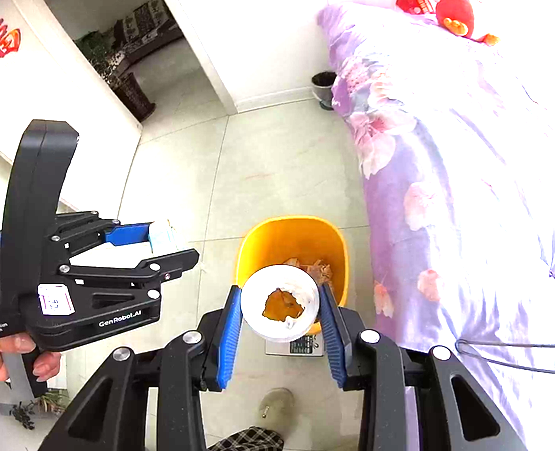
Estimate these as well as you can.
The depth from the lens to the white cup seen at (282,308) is 24.3 in.
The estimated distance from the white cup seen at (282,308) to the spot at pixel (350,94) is 22.5 in.
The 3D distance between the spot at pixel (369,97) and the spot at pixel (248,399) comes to 37.4 in.
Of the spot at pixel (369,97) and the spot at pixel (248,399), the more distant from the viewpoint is the spot at pixel (248,399).
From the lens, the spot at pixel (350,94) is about 20.4 in away.
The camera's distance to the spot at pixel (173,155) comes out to 51.3 in.
